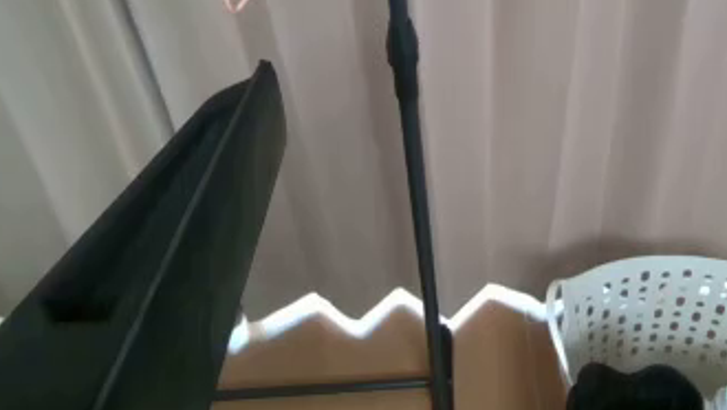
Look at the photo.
<question>Can you estimate how far the spot at column 452, row 369 is from the spot at column 507, row 274, in m? A rough figure will do. Answer in a sentence.</question>
<answer>The spot at column 452, row 369 lies at a distance from the spot at column 507, row 274 of about 0.2 meters.</answer>
<question>The spot at column 633, row 336 farther than the spot at column 150, row 54 by, in m? A rough figure will do. Answer in a sentence.</question>
<answer>The extra depth of the spot at column 633, row 336 over the spot at column 150, row 54 is 0.2 meters.</answer>
<question>In this image, is the spot at column 507, row 206 over 2 meters away from the camera?</question>
<answer>Nope</answer>
<question>how far the spot at column 150, row 54 from the spot at column 507, row 206
Report lengths in m. A rough figure will do. Answer in a sentence.</question>
<answer>Measured in 3D, the distance from the spot at column 150, row 54 to the spot at column 507, row 206 is 0.7 meters.</answer>
